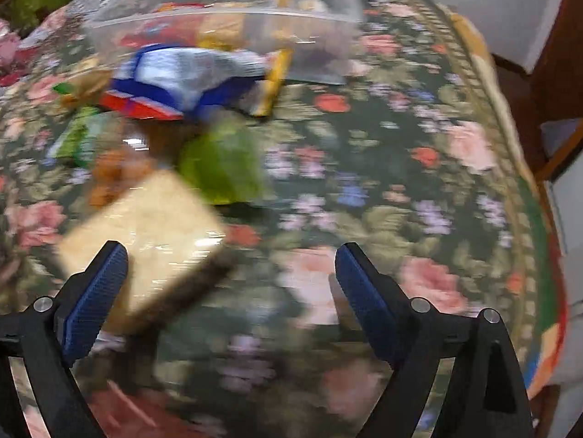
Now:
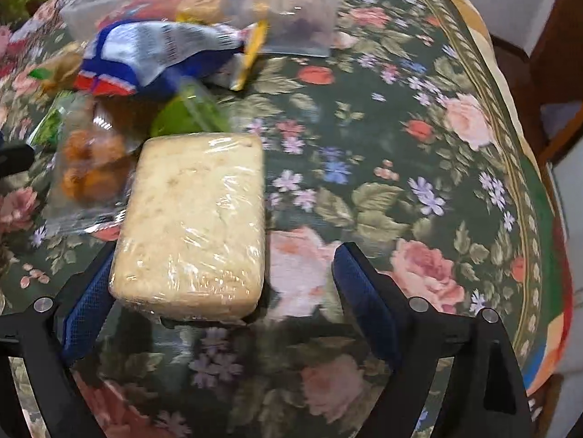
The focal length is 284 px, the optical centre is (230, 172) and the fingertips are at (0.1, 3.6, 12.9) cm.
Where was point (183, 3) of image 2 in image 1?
[204, 25]
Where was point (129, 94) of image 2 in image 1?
[168, 119]
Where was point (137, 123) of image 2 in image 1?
[168, 145]
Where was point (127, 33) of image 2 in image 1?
[165, 59]
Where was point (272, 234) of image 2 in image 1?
[294, 252]
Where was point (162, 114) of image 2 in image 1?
[192, 138]
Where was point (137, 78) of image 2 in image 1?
[175, 103]
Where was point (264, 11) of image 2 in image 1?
[285, 39]
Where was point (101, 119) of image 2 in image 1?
[139, 141]
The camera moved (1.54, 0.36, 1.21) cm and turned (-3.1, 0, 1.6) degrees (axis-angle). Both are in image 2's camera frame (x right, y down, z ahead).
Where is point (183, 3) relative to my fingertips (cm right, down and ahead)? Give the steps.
Same point in image 1: (204, 25)
Lens distortion: too large to triangulate
Depth by eye ≈ 19.5 cm
Right of the camera ≈ -3.7 cm
Down from the camera ≈ -13.4 cm
From the fingertips = (right, down, depth) - fingertips = (-3.7, -13.4, 19.5) - (0.1, 3.6, 12.9) = (-3.8, -17.0, 6.6) cm
Between the fingers? no
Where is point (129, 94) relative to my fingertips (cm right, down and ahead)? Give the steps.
Same point in image 1: (168, 119)
Lens distortion: too large to triangulate
Depth by eye ≈ 11.6 cm
Right of the camera ≈ -4.4 cm
Down from the camera ≈ -3.4 cm
From the fingertips = (right, down, depth) - fingertips = (-4.4, -3.4, 11.6) - (0.1, 3.6, 12.9) = (-4.5, -7.0, -1.3) cm
Between the fingers? no
